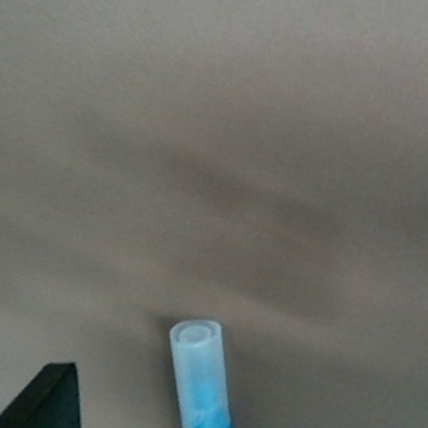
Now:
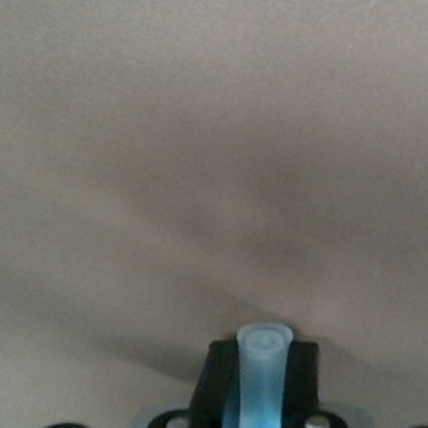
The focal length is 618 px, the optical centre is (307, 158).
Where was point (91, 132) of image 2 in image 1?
[75, 164]
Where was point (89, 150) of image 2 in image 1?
[74, 178]
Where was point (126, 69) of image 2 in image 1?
[103, 111]
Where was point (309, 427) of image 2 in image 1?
on the gripper
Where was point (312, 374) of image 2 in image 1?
on the gripper
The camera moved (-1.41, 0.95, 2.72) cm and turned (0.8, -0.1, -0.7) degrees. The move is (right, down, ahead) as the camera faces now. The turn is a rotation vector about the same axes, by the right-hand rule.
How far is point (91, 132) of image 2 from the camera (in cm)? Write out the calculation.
In image 1: (75, 164)
Lens distortion: small
Corrected for the turn = (75, 164) rotated by (-0.8, 0.1, 0.7) degrees = (76, 170)
Shift in y = 170 - 132 = 38 px
Pixels from centre = 170 - 158 = 12 px
Depth = (focal length * move down - pixels from centre * move ahead) / shift = (618 * 0.95 - 12 * 2.72) / 38 = (587.1 - 32.64) / 38 = 554.46 / 38 = 14.6 cm
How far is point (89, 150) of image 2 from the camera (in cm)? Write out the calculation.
In image 1: (74, 178)
Lens distortion: small
Corrected for the turn = (74, 178) rotated by (-0.8, 0.1, 0.7) degrees = (75, 184)
Shift in y = 184 - 150 = 34 px
Pixels from centre = 184 - 158 = 26 px
Depth = (focal length * move down - pixels from centre * move ahead) / shift = (618 * 0.95 - 26 * 2.72) / 34 = (587.1 - 70.72) / 34 = 516.38 / 34 = 15.2 cm
